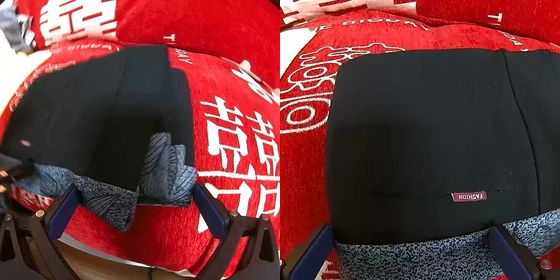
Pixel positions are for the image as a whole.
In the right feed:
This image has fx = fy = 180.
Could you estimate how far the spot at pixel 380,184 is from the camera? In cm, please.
10.5 cm.
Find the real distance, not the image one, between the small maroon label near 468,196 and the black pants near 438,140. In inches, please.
1.6 in.
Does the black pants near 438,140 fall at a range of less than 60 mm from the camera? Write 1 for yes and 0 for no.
0
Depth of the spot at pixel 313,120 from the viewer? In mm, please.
168 mm.
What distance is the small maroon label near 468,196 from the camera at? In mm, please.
102 mm.
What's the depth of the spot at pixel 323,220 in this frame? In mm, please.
131 mm.
